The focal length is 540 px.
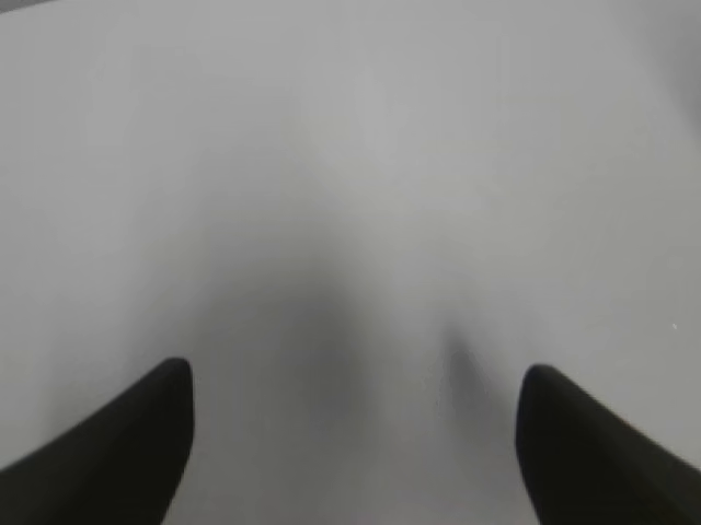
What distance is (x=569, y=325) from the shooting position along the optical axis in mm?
185

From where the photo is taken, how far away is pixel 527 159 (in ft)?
0.718

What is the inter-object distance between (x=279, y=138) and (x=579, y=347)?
0.145m

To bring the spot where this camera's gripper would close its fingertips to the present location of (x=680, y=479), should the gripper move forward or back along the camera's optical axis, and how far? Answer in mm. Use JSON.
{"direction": "back", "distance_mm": 44}

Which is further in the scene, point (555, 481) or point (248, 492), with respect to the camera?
point (248, 492)

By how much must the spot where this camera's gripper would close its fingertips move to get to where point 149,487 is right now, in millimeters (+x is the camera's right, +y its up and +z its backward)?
(-38, -12, 23)

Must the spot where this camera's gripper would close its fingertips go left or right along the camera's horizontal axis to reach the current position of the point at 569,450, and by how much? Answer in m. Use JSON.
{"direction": "right", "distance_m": 0.036}

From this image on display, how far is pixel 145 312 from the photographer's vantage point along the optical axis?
202 millimetres

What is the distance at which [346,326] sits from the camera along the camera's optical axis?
0.192m

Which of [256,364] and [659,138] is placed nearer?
[256,364]

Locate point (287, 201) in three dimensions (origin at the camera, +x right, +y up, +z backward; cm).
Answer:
(-2.6, 1.8, -22.0)

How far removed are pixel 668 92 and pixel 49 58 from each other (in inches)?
11.46

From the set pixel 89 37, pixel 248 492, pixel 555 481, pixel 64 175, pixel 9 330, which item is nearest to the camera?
pixel 555 481

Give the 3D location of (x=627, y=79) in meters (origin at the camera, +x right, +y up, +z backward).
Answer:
(0.119, 0.071, -0.234)

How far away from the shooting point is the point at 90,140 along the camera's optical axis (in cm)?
24.6

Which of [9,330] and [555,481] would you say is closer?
[555,481]

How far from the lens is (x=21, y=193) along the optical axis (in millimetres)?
235

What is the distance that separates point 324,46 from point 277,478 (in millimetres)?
192

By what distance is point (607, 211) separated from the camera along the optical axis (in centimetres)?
20.4

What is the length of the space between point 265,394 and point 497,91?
16.0cm

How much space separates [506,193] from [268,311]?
0.337 ft

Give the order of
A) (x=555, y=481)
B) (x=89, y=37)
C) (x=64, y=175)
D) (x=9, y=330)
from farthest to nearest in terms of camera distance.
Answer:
(x=89, y=37) → (x=64, y=175) → (x=9, y=330) → (x=555, y=481)

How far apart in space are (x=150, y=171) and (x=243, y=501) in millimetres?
140

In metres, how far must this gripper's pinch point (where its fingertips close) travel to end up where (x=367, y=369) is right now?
0.065

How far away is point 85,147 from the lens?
0.800 feet

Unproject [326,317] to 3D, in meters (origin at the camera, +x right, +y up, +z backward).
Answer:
(-0.009, -0.027, -0.195)

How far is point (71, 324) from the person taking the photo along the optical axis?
20.2 centimetres
